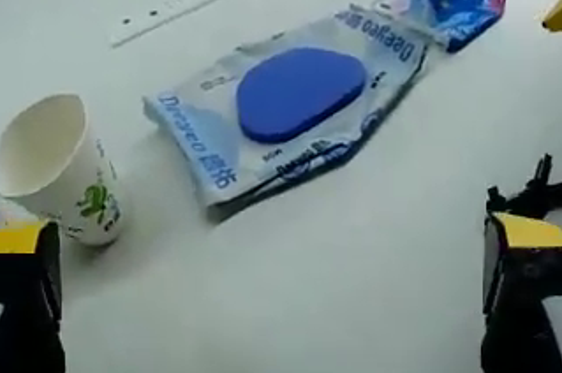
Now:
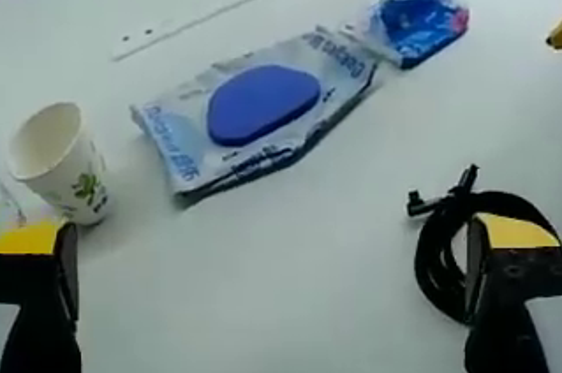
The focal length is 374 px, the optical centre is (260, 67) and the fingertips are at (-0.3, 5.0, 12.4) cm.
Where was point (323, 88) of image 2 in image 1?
[370, 73]
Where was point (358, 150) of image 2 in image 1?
[418, 143]
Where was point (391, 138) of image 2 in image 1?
[452, 128]
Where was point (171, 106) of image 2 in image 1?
[192, 96]
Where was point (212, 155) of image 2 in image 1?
[249, 155]
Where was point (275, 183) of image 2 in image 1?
[327, 185]
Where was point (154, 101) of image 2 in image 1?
[170, 90]
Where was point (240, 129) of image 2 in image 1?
[279, 122]
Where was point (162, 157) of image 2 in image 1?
[188, 159]
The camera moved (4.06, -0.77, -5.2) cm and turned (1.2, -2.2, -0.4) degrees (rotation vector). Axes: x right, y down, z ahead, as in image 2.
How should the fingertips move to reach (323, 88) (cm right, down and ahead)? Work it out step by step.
Same point in image 1: (370, 73)
Lens distortion: small
Corrected for the turn = (370, 73) rotated by (-1.2, 2.2, 0.4) degrees = (386, 82)
Parallax in x = 386 - 323 = 63 px
Pixels from centre = 386 - 260 = 126 px
Depth = (focal length × move right - pixels from centre × move ahead) / parallax = (374 × 4.06 - 126 × (-5.2)) / 63 = (1518.44 - (-655.2)) / 63 = 2173.64 / 63 = 34.5 cm
Right of the camera = (x - centre x) × depth / focal length = (323 - 260) × 34.5 / 374 = 5.8 cm
Down from the camera = (y - centre y) × depth / focal length = (88 - 67) × 34.5 / 374 = 1.9 cm
Offset = (right, down, depth) - fingertips = (5.8, 1.9, 34.5) - (-0.3, 5.0, 12.4) = (6.1, -3.1, 22.1) cm
Would the fingertips close on that exact spot? no
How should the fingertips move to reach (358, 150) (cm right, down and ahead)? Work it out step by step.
Same point in image 1: (418, 143)
Lens distortion: too large to triangulate
Depth ≈ 28.9 cm
Right of the camera ≈ 7.9 cm
Down from the camera ≈ 6.7 cm
Offset = (right, down, depth) - fingertips = (7.9, 6.7, 28.9) - (-0.3, 5.0, 12.4) = (8.2, 1.7, 16.5) cm
Would the fingertips close on that exact spot? no
